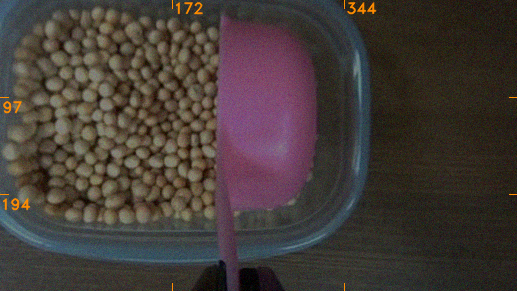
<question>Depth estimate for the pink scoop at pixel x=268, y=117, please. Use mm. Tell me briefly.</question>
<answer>Its depth is about 133 millimeters.</answer>
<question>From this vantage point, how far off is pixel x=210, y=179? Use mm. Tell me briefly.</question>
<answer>Somewhere near 203 millimeters.</answer>
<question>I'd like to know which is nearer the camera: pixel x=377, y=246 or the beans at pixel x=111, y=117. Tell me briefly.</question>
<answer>The beans at pixel x=111, y=117 is closest.</answer>
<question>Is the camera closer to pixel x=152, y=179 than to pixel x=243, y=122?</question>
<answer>No</answer>
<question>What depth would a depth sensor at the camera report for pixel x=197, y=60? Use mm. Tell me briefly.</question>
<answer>Estimated at 207 millimeters.</answer>
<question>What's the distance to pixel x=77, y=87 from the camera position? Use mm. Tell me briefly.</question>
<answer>Approximately 181 millimeters.</answer>
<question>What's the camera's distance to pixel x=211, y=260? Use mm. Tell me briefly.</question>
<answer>I'd estimate 183 millimeters.</answer>
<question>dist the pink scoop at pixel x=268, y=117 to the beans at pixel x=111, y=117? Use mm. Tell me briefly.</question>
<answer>About 82 millimeters apart.</answer>
